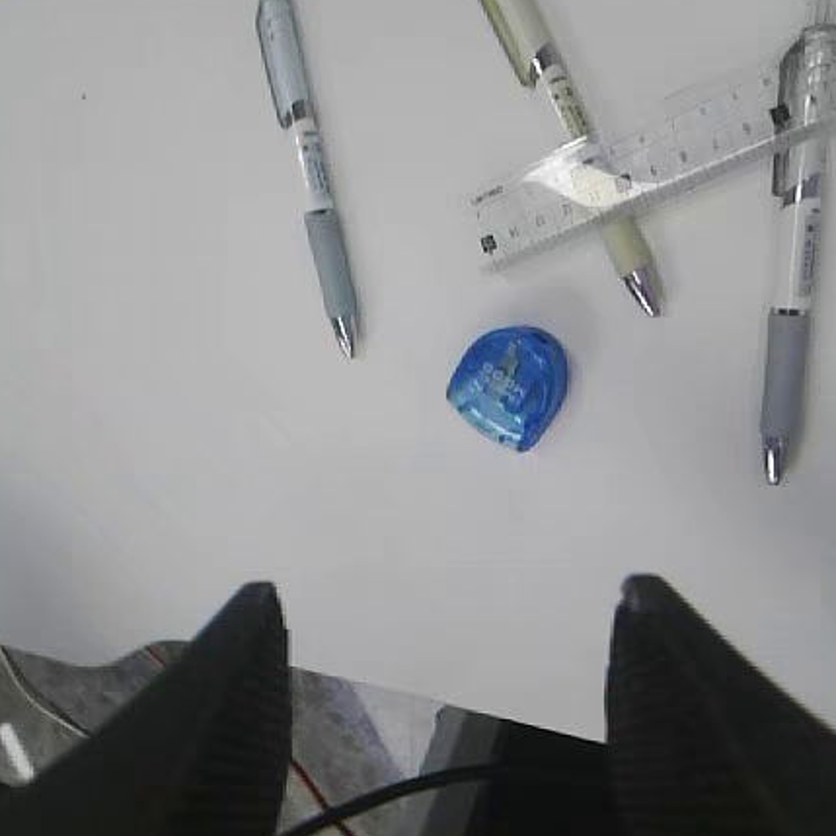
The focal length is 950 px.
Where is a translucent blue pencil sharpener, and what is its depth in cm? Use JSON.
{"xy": [509, 382], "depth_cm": 32.9}
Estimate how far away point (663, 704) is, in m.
0.096
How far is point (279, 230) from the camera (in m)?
0.379
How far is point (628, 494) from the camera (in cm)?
33.3
